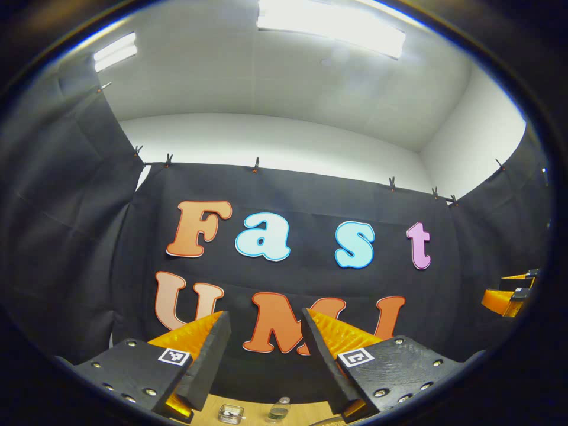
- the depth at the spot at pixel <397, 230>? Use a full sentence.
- The spot at pixel <397, 230> has a depth from the camera of 0.633 m.
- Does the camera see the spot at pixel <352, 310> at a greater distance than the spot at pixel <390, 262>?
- No.
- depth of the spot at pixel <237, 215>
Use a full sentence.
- The camera's distance to the spot at pixel <237, 215> comes out to 0.643 m.
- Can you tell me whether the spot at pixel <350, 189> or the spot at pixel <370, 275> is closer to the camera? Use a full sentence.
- When the spot at pixel <350, 189> and the spot at pixel <370, 275> are compared by distance to the camera, the closer is the spot at pixel <370, 275>.
